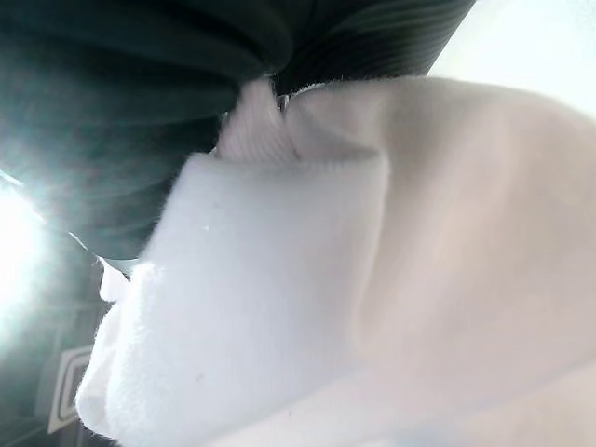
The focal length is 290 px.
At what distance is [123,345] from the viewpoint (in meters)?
0.073

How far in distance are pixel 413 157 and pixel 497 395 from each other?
69 mm

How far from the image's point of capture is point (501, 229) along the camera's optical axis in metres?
0.078

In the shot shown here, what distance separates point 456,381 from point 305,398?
4.2 centimetres

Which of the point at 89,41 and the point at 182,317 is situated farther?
the point at 182,317

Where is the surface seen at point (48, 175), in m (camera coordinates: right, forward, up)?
(-0.048, 0.060, 0.013)

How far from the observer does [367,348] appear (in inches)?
2.79

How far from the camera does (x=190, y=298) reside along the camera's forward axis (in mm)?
68

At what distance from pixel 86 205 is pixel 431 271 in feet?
0.277

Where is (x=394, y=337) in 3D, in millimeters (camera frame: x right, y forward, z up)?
(27, 73, -25)

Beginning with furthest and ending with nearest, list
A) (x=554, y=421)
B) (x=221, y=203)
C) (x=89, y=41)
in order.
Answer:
(x=554, y=421), (x=221, y=203), (x=89, y=41)

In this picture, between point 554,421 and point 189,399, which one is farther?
point 554,421

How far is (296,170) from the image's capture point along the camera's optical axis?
64mm

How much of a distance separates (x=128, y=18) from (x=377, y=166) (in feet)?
0.162

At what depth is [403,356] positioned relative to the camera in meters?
0.075

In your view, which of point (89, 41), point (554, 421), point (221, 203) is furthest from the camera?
point (554, 421)

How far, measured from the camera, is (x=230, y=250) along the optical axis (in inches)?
2.57

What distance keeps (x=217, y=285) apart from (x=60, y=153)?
39 mm

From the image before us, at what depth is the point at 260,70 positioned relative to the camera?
0.192ft

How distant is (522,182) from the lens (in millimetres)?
77

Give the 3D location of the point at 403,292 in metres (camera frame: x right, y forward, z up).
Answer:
(0.029, 0.072, -0.013)

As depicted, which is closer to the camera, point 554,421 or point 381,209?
point 381,209

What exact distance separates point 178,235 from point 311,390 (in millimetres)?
48
